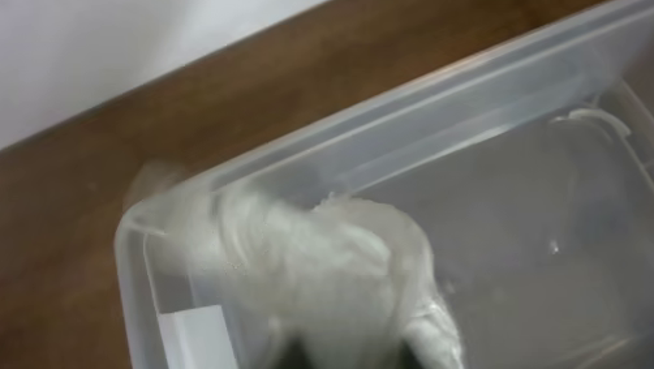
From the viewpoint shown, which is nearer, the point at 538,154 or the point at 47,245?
the point at 538,154

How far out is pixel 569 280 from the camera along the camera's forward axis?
25.3cm

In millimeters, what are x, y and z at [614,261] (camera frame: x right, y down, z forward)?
(176, 47, 249)

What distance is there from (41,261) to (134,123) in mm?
129

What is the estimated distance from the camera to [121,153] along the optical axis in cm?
34.8

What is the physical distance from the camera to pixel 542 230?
0.861 ft

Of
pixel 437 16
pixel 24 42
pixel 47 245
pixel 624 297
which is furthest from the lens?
pixel 47 245

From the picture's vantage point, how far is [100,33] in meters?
0.292

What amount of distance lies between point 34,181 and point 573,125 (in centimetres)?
41.6

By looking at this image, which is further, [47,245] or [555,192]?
[47,245]

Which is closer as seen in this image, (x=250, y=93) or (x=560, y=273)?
(x=560, y=273)

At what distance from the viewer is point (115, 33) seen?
11.68 inches

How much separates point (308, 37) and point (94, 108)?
190 millimetres

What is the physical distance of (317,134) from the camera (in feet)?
0.686

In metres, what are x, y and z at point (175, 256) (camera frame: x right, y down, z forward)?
(-0.080, 0.038, 0.230)

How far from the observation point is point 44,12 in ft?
0.863

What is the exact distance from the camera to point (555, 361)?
0.801ft

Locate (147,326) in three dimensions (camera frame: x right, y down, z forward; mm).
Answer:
(-84, 67, 205)

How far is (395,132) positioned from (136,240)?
5.66 inches

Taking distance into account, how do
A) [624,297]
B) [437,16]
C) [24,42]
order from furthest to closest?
[437,16]
[24,42]
[624,297]

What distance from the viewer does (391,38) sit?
0.321 metres

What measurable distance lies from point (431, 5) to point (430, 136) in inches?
5.00

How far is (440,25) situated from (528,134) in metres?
0.108
